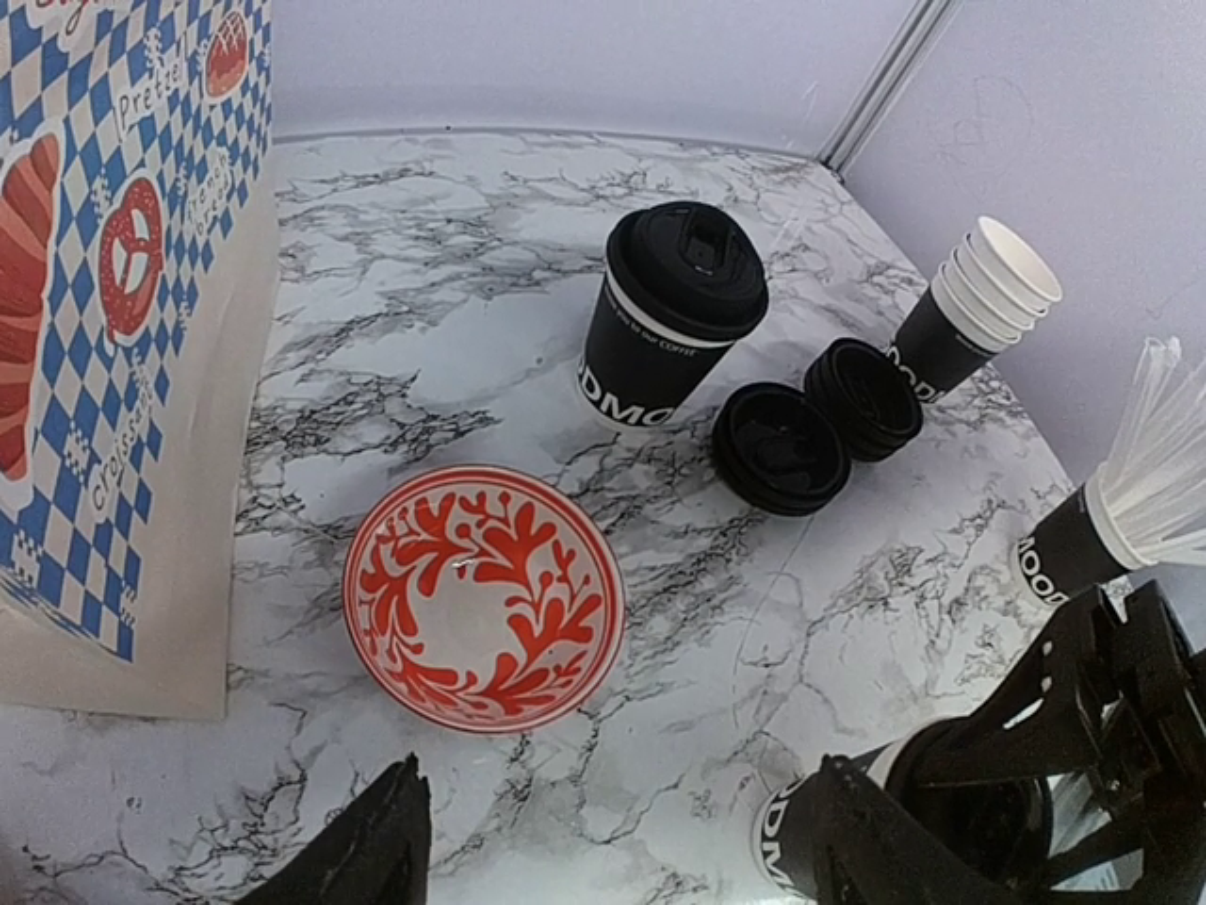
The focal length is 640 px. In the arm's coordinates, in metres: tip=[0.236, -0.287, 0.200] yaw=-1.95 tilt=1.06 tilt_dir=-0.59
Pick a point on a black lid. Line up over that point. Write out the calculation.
Black lid: pixel (684, 263)
Going straight down, the gripper lands at: (472, 822)
Error right in the image ≈ 0.062 m
Error up in the image ≈ 0.239 m
Image right, in the arm's axes = (cos(yaw), sin(yaw)) = (cos(-1.95), sin(-1.95)) = (-0.370, -0.929)
Image up, in the arm's axes = (-sin(yaw), cos(yaw)) = (0.929, -0.370)
Move = error right * image right + error up * image up = 0.062 * (-0.370, -0.929) + 0.239 * (0.929, -0.370) = (0.199, -0.146) m
Target = tip + move = (0.236, -0.287) + (0.199, -0.146) = (0.435, -0.433) m
Length of the move = sqrt(0.199^2 + (-0.146)^2) = 0.247 m
Lined up already (within 0.02 m)? 0.247 >= 0.02, so no
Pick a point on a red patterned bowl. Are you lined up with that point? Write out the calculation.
Red patterned bowl: pixel (483, 585)
Going straight down, the gripper lands at: (472, 822)
Error right in the image ≈ -0.004 m
Error up in the image ≈ 0.109 m
Image right, in the arm's axes = (cos(yaw), sin(yaw)) = (cos(-1.95), sin(-1.95)) = (-0.370, -0.929)
Image up, in the arm's axes = (-sin(yaw), cos(yaw)) = (0.929, -0.370)
Move = error right * image right + error up * image up = -0.004 * (-0.370, -0.929) + 0.109 * (0.929, -0.370) = (0.103, -0.037) m
Target = tip + move = (0.236, -0.287) + (0.103, -0.037) = (0.339, -0.324) m
Length of the move = sqrt(0.103^2 + (-0.037)^2) = 0.109 m
Lined up (within 0.02 m)? 0.109 >= 0.02, so no
